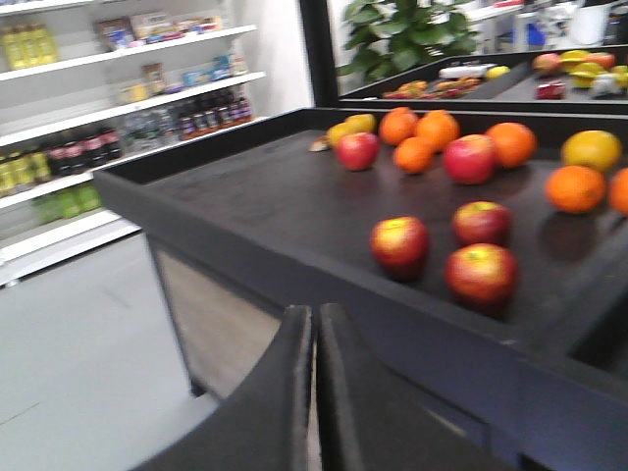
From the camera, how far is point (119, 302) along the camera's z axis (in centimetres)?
220.0

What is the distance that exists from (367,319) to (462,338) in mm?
121

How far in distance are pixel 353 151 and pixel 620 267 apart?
674mm

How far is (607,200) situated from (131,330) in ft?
5.734

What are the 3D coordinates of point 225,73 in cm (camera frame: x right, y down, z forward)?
(-59.1, -101.2, 332.3)

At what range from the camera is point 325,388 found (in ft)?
0.320

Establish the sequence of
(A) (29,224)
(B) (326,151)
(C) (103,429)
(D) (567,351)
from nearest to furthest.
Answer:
(D) (567,351) < (B) (326,151) < (C) (103,429) < (A) (29,224)

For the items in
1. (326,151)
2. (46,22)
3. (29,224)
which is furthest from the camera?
(29,224)

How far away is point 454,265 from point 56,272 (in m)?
2.618

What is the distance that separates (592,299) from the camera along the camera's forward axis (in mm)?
439

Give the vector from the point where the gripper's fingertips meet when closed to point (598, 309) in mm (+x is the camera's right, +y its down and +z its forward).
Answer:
(248, 47, 305)

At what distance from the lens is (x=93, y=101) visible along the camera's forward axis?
119.53 inches

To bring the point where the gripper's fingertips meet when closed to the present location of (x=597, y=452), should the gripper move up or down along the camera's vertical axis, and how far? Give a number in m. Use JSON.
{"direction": "down", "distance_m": 0.136}

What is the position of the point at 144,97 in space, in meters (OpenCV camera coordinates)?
(-1.028, -0.762, 3.007)

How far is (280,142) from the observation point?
4.963ft

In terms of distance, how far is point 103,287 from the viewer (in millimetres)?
2365

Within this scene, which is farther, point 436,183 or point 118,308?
point 118,308

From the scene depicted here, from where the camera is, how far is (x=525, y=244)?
0.685 meters

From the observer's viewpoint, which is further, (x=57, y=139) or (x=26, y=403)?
(x=57, y=139)

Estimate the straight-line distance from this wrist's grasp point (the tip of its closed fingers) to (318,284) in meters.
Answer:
0.458

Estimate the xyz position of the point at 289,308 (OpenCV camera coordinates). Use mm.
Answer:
(-5, 21, 115)

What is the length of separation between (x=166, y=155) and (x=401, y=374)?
1.036 m

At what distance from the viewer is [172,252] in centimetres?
119.5

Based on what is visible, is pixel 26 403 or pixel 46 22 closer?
pixel 26 403

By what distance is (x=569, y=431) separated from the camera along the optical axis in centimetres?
36.4

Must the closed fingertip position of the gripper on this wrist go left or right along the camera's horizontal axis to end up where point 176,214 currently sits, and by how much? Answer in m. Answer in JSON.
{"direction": "left", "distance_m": 0.247}

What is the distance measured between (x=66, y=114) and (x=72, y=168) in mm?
392
